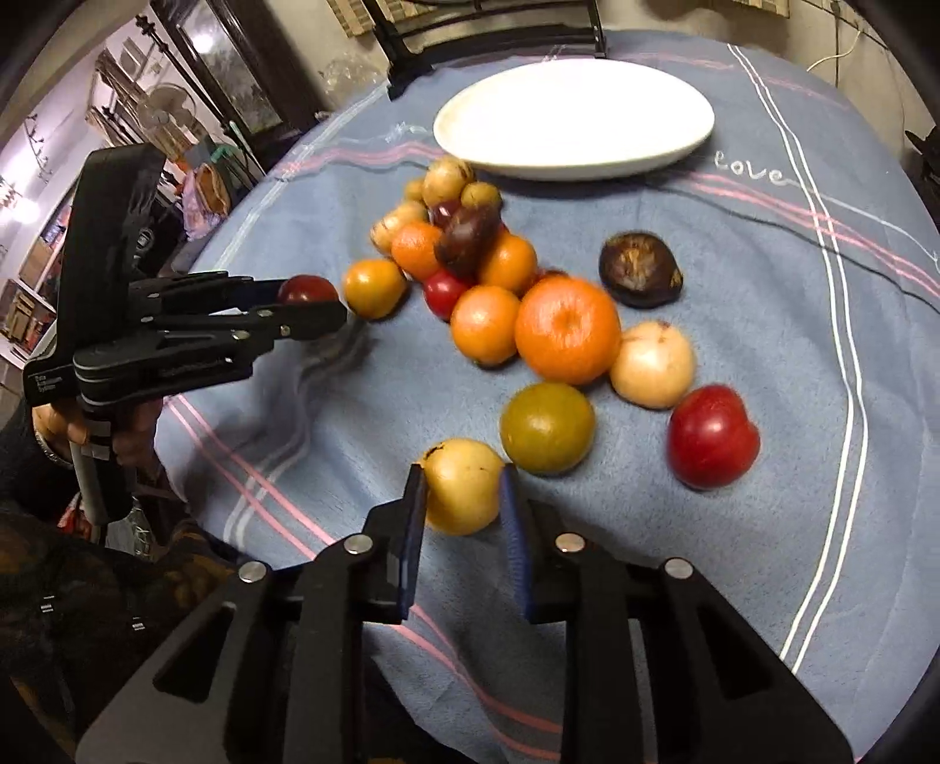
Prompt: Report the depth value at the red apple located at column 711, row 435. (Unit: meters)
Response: The red apple located at column 711, row 435 sits about 0.11 m away.

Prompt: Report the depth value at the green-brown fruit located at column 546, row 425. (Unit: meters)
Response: The green-brown fruit located at column 546, row 425 sits about 0.13 m away.

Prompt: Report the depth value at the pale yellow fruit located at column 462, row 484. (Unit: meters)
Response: The pale yellow fruit located at column 462, row 484 sits about 0.13 m away.

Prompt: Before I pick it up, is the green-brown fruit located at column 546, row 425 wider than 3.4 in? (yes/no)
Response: No.

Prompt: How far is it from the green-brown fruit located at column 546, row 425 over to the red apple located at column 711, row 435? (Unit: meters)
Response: Around 0.06 m, point to point.

